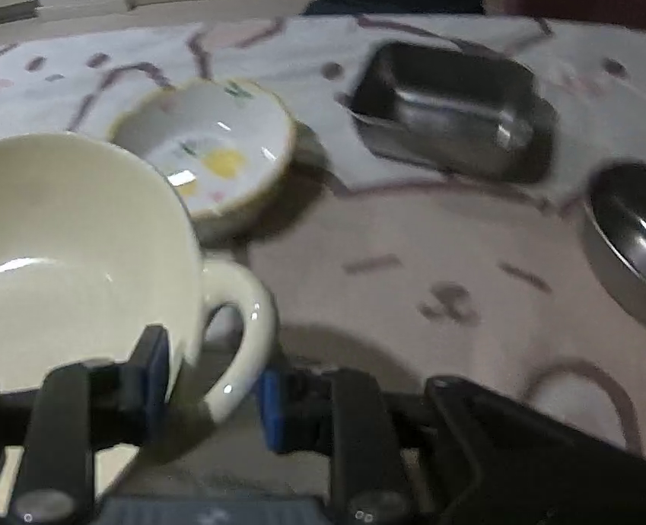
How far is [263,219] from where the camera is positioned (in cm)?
40.5

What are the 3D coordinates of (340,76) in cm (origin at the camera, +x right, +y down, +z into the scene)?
(1.9, -16.7, 49.4)

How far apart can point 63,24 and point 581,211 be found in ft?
7.829

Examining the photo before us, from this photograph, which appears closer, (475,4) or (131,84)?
(131,84)

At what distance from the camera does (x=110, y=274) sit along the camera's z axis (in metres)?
0.183

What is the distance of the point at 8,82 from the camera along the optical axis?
551 mm

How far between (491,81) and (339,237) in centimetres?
18.7

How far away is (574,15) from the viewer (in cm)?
168.2

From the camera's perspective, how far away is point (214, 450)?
306 millimetres

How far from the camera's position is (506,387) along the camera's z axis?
0.317 metres

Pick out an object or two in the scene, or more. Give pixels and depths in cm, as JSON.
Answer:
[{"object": "rectangular steel container", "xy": [450, 118], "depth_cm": 45.0}, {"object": "painted yellow motif", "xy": [224, 163], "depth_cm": 43.1}, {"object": "bear-print tablecloth", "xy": [478, 306], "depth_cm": 35.0}]

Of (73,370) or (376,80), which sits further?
(376,80)

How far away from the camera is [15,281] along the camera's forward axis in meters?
0.189

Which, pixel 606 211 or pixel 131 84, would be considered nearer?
pixel 606 211

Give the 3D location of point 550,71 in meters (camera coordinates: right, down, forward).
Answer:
(0.219, -0.169, 0.477)

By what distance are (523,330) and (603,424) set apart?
0.259ft

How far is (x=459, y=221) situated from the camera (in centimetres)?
39.0

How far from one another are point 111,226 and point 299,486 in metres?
0.183
